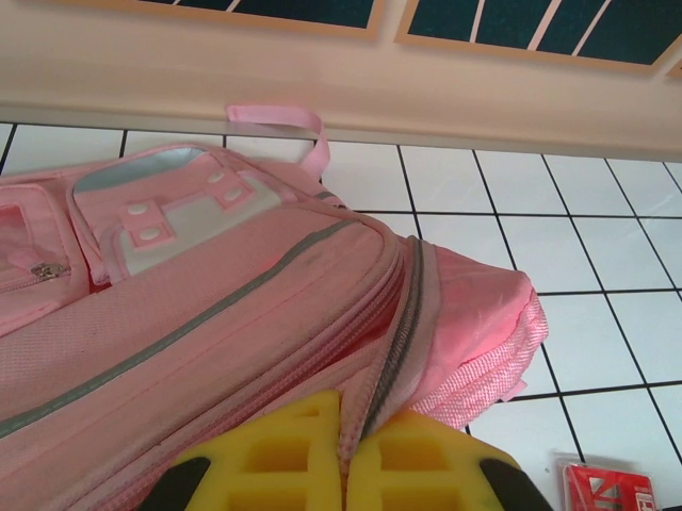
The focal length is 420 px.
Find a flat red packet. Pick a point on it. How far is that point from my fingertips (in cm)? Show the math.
Where the fingertips would meet: at (345, 411), depth ≈ 9.4 cm
Flat red packet: at (607, 490), depth ≈ 34.1 cm
Forward = object depth - fingertip depth = 34.1 - 9.4 = 24.7 cm
Right of the fingertips ≈ 21.8 cm
Down from the fingertips ≈ 15.6 cm
Straight-line distance = √(forward² + right² + down²) = √(24.7² + 21.8² + 15.6²) = 36.5 cm
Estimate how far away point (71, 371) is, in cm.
25.4
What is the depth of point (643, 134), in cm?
59.4
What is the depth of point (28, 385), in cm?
24.7
